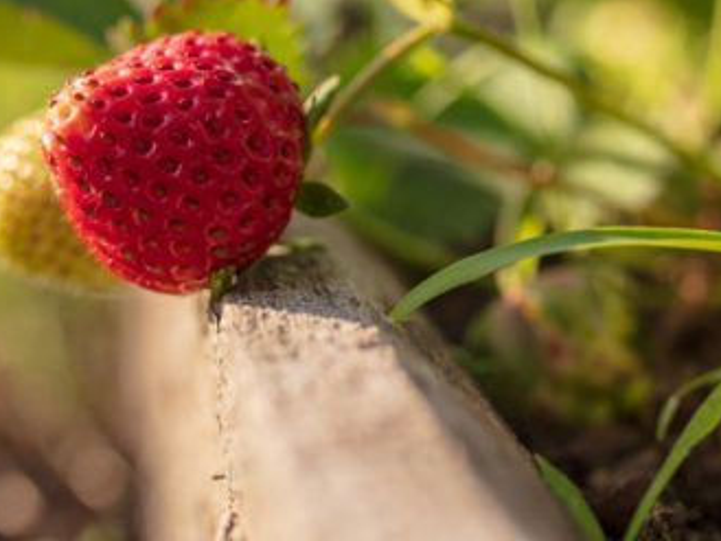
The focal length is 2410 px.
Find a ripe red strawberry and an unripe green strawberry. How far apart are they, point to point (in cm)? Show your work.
Ripe red strawberry: at (178, 158), depth ≈ 22.2 cm
Unripe green strawberry: at (562, 349), depth ≈ 26.2 cm
Offset across the image ≈ 4.4 cm
Depth offset = 26.2 − 22.2 = 4.0 cm
Total distance = √(offset across the image² + depth offset²) = √(4.4² + 4.0²) = 5.9 cm
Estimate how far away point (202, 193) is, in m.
0.223
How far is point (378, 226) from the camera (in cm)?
29.8
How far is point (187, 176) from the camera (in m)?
0.222
